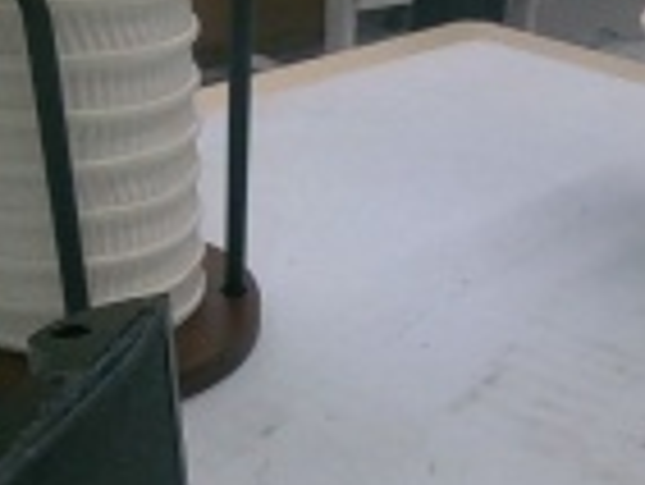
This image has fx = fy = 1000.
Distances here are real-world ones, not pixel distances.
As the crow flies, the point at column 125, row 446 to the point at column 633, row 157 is 0.457 m.
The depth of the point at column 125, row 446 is 0.090 m.
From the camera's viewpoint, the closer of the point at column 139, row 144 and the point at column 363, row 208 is the point at column 139, row 144.
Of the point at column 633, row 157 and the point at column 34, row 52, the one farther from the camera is the point at column 633, row 157.
